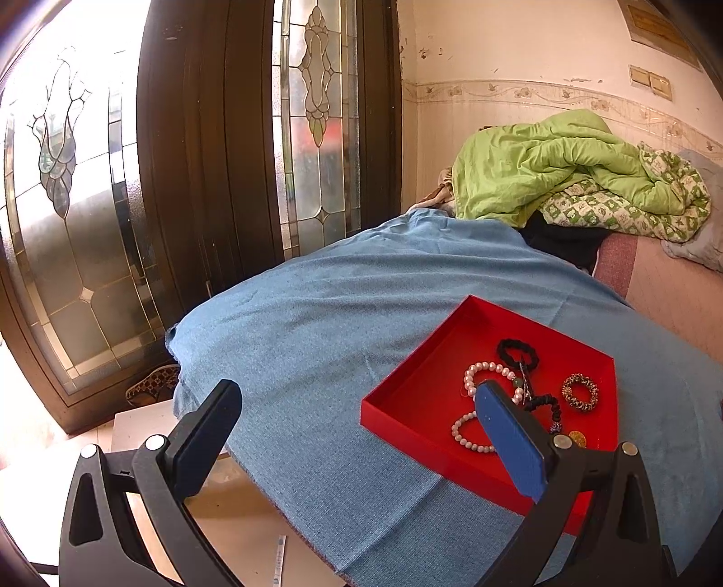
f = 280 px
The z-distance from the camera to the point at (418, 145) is 112.3cm.
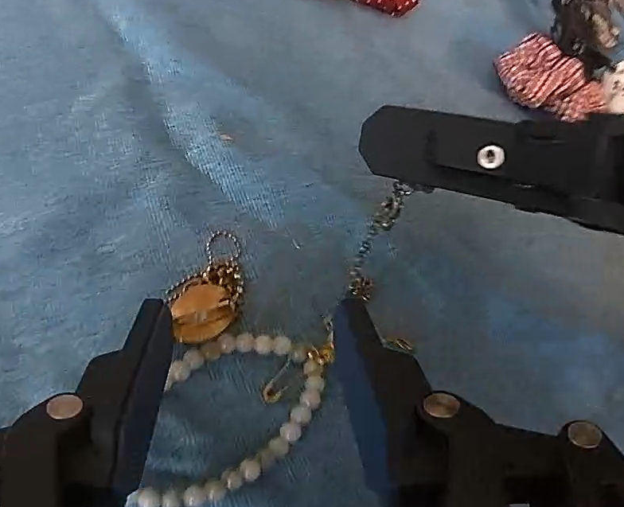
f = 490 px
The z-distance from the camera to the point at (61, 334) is 12.5cm.
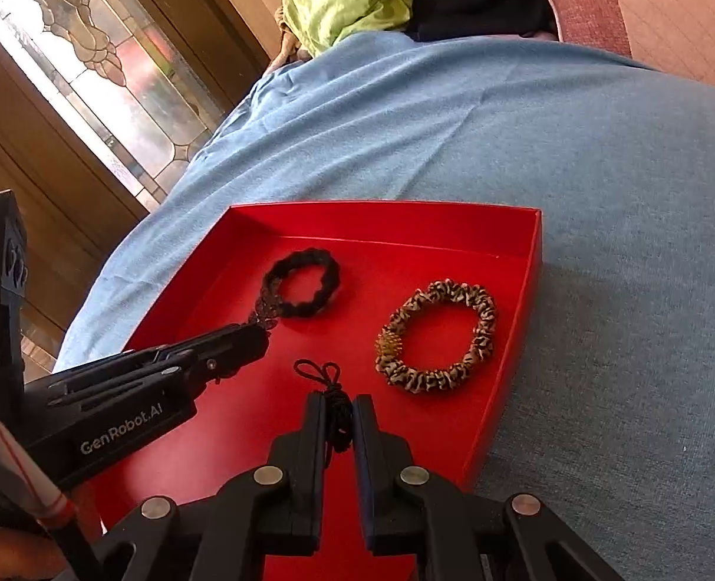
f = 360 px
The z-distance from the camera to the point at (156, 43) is 70.1cm.
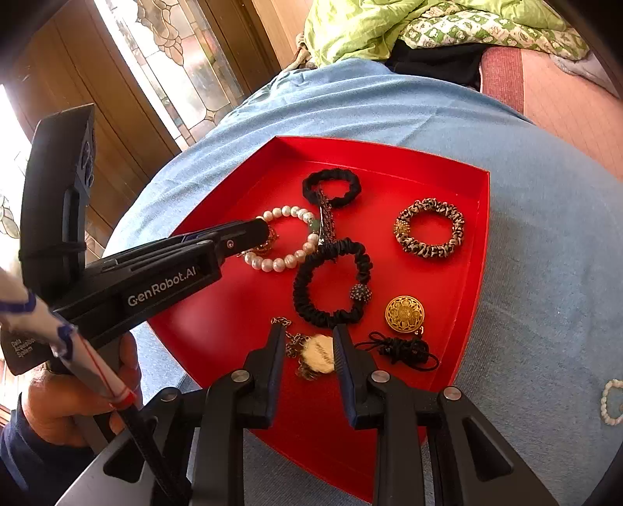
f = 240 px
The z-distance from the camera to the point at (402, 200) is 19.2cm.
